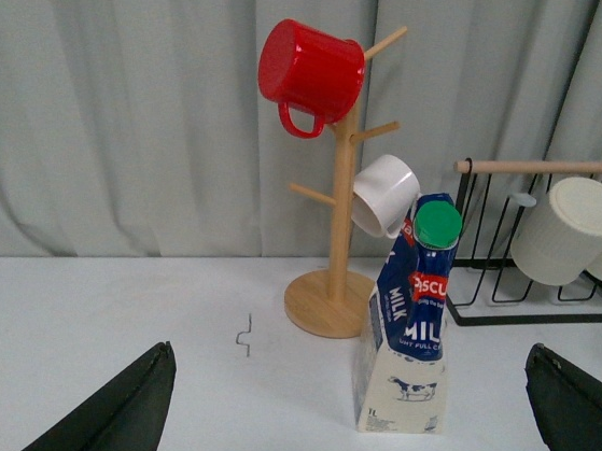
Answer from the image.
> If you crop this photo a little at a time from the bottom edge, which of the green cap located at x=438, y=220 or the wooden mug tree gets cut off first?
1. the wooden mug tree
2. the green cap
1
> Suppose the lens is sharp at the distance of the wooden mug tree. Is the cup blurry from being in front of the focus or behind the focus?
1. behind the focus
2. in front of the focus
2
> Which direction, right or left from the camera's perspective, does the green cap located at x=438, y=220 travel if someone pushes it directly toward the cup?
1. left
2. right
1
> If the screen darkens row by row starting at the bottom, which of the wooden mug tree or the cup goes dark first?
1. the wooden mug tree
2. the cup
1
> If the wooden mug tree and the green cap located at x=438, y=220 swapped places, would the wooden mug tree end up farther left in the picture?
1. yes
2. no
2
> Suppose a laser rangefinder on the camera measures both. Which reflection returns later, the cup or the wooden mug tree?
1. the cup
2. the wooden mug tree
2
